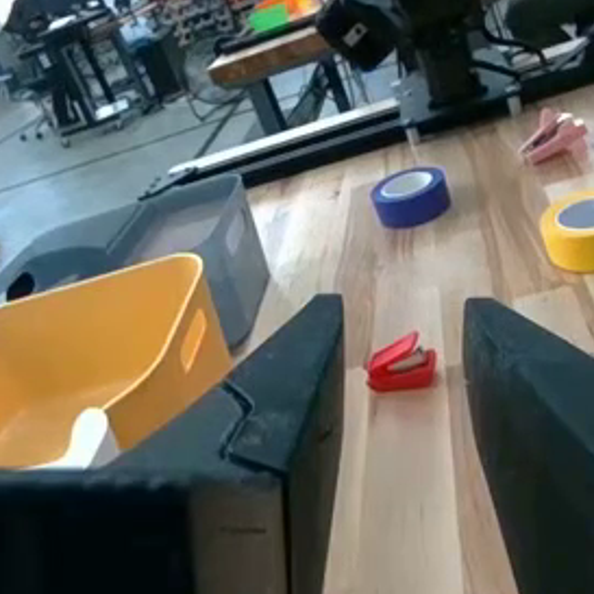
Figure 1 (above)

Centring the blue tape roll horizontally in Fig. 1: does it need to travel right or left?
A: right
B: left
B
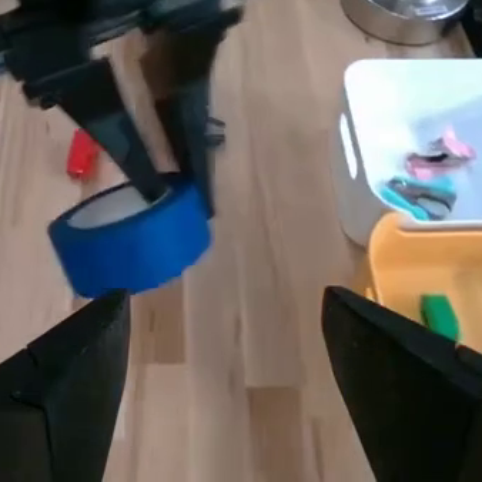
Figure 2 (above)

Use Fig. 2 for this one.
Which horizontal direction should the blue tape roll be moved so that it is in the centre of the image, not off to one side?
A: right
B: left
A
